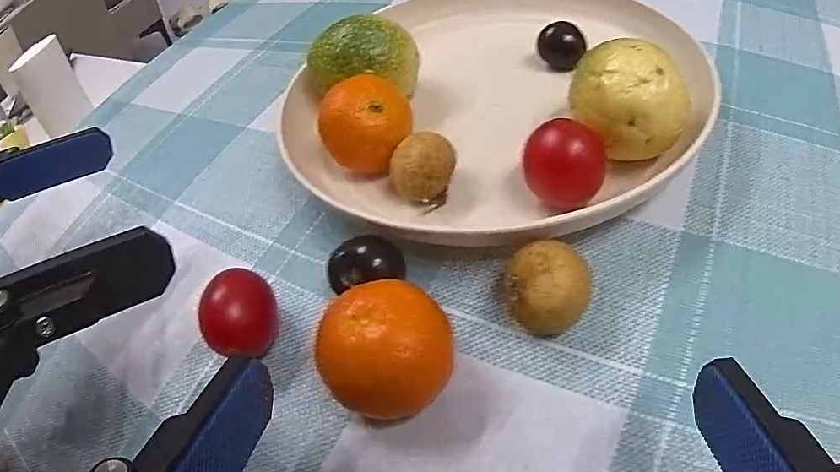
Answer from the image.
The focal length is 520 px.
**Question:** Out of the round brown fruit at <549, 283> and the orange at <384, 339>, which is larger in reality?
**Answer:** orange

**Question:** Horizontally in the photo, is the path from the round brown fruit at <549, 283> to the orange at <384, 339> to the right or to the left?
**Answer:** left

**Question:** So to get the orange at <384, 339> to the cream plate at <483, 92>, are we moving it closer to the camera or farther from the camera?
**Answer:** farther

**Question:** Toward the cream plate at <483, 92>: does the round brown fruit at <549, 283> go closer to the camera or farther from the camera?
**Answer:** farther

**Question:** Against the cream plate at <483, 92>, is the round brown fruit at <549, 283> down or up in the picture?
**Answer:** down

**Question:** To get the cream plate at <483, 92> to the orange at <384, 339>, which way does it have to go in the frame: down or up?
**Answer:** down

